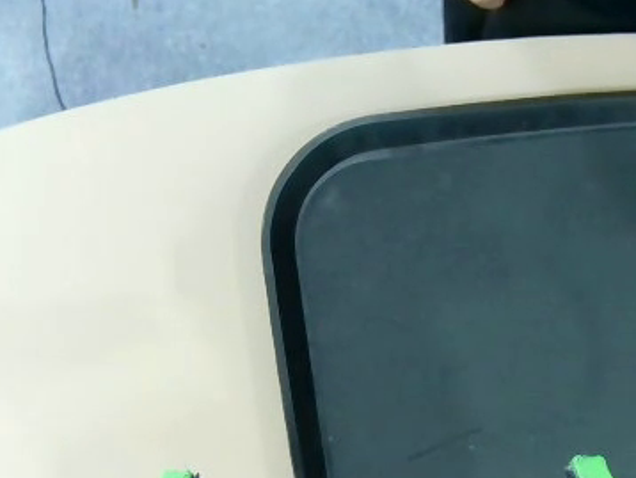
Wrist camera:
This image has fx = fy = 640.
[request] is the camera less than 70 cm away from the spot at pixel column 43, row 41
a: Yes
b: No
[reply] b
[request] how far between the spot at pixel column 91, row 397 and the spot at pixel column 416, row 249
a: 17.4 cm
b: 26.1 cm
c: 7.7 cm
d: 11.6 cm
[reply] a
[request] how far is it the spot at pixel column 375, row 388 to the spot at pixel column 587, row 166
a: 7.8 cm
b: 4.0 cm
c: 15.2 cm
[reply] c
